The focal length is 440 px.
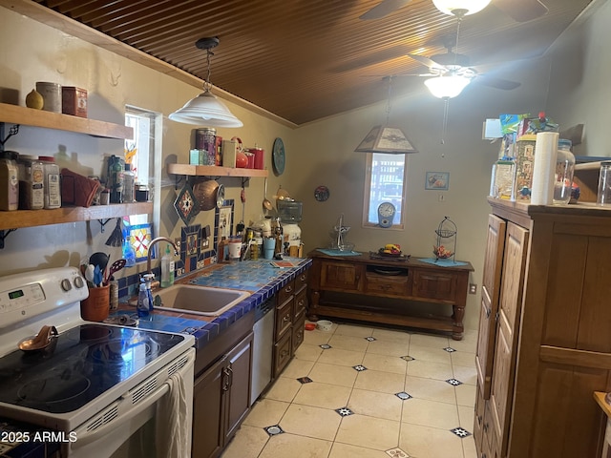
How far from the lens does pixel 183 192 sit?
114 inches

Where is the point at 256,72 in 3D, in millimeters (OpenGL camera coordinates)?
(-339, 1075, -2998)

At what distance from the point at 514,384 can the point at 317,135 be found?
394 centimetres

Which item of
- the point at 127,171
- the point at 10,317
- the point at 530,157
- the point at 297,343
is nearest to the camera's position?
the point at 10,317

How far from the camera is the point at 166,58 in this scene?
2.41 metres

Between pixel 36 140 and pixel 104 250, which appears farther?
pixel 104 250

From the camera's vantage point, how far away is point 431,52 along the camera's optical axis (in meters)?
3.61

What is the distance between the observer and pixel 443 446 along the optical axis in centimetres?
269

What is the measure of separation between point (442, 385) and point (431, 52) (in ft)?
8.95

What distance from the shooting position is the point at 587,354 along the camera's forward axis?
5.28ft

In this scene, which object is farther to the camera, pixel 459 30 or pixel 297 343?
pixel 297 343

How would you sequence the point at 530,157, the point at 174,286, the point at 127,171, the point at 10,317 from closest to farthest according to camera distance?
the point at 10,317 → the point at 530,157 → the point at 127,171 → the point at 174,286

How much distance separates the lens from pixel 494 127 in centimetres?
313

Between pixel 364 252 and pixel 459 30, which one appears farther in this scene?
pixel 364 252

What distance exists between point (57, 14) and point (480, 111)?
13.8 ft

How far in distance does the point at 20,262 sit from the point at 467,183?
14.1ft

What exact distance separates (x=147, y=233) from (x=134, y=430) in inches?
53.5

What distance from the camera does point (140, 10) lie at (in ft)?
5.88

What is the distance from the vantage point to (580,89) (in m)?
3.37

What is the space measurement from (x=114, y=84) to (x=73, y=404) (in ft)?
5.13

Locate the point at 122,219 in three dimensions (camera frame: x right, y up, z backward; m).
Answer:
(-0.96, 0.05, -2.30)

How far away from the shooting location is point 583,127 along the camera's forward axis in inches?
123

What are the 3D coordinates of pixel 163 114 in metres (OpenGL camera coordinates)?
(-0.85, 0.69, -2.62)
